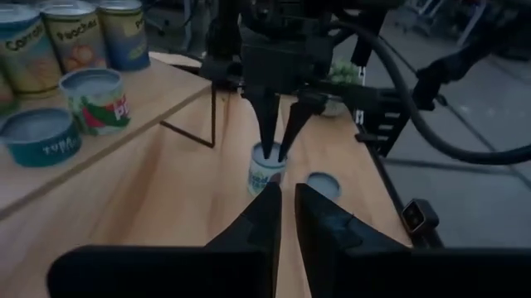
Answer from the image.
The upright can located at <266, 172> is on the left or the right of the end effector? left
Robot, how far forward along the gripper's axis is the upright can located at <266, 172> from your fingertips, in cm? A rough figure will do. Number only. 29
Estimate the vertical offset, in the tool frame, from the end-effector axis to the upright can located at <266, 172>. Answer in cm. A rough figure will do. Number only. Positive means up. -12
